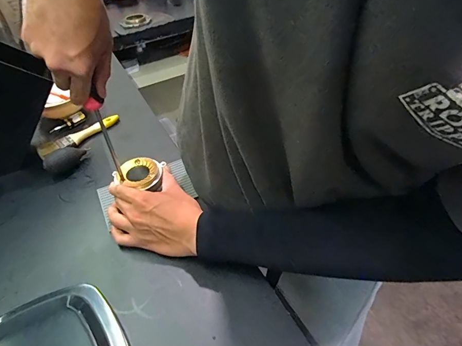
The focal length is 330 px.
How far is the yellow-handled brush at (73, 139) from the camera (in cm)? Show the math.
Edge pixels: (38, 154), (119, 120)
True size across the view ~ 17.9 cm
Size in the image = sqrt((119 - 38)**2 + (154 - 120)**2) = 88 px
Depth = focal length * true size / size in the image = 330 * 17.9 / 88 = 67.1 cm
